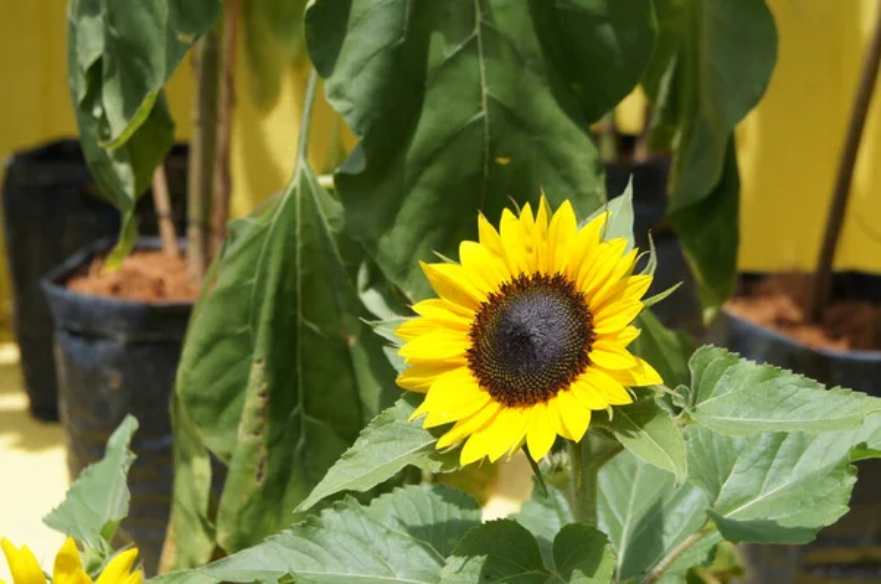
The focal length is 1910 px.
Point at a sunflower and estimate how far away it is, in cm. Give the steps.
Location: (526, 335)
Opposite edges: (438, 446), (617, 238)
Size in pixels = √((617 − 438)² + (446 − 238)²) = 274 px
Physical size ≈ 13.2 cm
Depth = focal length × physical size / size in pixels = 1910 × 13.2 / 274 = 92.0 cm
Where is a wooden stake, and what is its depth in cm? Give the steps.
Location: (165, 212)
Opposite edges: (157, 166), (172, 256)
Size in pixels = √((172 − 157)² + (256 − 166)²) = 91 px
Physical size ≈ 8.5 cm
Depth = focal length × physical size / size in pixels = 1910 × 8.5 / 91 = 178.4 cm
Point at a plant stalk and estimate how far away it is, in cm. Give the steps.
Location: (201, 154)
Opposite edges: (196, 280), (213, 28)
Size in pixels = √((213 − 196)² + (280 − 28)²) = 253 px
Physical size ≈ 22.0 cm
Depth = focal length × physical size / size in pixels = 1910 × 22.0 / 253 = 166.1 cm
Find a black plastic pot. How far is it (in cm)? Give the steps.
Location: (119, 386)
Opposite edges: (90, 245), (154, 571)
Size in pixels = √((154 − 90)² + (571 − 245)²) = 332 px
Physical size ≈ 28.0 cm
Depth = focal length × physical size / size in pixels = 1910 × 28.0 / 332 = 161.1 cm
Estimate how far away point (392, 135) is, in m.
1.11
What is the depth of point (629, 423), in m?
0.91
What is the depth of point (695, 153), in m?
1.20
